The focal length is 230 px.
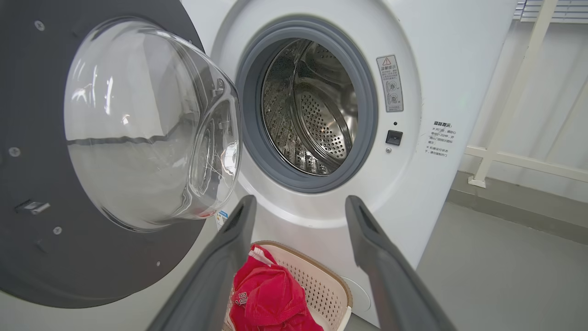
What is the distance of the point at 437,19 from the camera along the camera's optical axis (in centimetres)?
26.4

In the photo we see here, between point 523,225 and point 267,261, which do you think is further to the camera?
point 523,225

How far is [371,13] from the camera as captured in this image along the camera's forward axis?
309 millimetres

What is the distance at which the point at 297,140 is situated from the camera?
2.605 feet

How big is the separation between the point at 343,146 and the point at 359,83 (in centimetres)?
41.8

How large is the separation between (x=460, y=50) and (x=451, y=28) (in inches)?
1.12

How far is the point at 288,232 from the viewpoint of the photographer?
555 mm

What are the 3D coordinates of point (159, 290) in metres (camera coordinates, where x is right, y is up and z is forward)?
(-0.354, -0.336, 0.584)

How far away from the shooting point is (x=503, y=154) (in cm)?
90.9

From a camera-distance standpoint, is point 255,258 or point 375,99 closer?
point 375,99

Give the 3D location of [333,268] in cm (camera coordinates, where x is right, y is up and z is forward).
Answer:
(9.3, -23.7, 50.6)

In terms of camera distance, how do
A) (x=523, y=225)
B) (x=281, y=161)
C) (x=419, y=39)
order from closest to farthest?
(x=419, y=39) → (x=281, y=161) → (x=523, y=225)

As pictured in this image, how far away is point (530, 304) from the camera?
1.860ft

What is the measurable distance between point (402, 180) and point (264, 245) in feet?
1.255

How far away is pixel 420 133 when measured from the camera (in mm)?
318

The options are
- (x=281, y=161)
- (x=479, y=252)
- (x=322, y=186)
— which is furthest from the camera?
(x=479, y=252)

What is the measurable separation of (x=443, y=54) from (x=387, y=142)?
0.464 ft

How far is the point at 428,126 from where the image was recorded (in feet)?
1.013

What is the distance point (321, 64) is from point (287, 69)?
0.359 feet

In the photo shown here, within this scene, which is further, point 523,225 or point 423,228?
point 523,225

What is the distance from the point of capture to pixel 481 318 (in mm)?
539

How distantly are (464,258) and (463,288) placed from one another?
0.143 m

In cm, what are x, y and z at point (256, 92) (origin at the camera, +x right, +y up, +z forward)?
(-8.8, 17.4, 54.4)
